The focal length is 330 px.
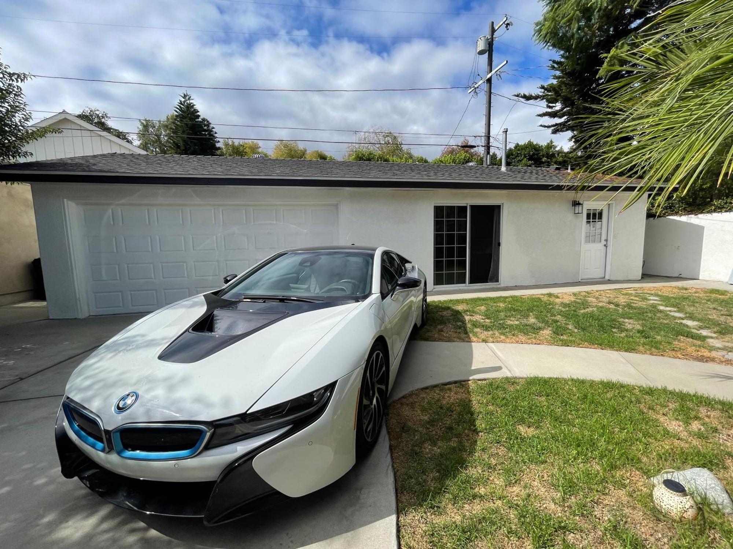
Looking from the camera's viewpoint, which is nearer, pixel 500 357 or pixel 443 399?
pixel 443 399

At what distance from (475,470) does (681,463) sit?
1.35m

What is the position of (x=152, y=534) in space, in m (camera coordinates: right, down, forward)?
(-1.10, 1.34, 1.69)

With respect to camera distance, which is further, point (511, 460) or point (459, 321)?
point (459, 321)

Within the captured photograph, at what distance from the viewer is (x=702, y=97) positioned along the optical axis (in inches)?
58.1

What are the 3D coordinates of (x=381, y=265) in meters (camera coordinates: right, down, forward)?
(0.16, -0.10, 3.35)

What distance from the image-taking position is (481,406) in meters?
2.83

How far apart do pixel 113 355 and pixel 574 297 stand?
26.2 feet

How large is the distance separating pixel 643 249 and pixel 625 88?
1142 centimetres

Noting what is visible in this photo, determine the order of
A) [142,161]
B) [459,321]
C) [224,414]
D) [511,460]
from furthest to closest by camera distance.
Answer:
[142,161] → [459,321] → [511,460] → [224,414]

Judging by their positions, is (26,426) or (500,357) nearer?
(26,426)

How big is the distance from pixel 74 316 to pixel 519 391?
26.1ft

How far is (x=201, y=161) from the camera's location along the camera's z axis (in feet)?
27.9

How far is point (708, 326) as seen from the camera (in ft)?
16.8

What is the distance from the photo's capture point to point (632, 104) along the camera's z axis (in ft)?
6.49

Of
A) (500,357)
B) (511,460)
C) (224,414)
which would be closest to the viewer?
(224,414)

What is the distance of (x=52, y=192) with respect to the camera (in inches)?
245

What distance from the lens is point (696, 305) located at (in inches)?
251

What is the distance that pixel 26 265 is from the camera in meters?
9.33

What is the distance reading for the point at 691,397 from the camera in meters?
2.94

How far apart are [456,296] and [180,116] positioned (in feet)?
109

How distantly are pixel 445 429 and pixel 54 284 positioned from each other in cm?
774

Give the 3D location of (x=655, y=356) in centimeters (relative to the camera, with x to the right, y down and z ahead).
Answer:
(349, 99, 396)
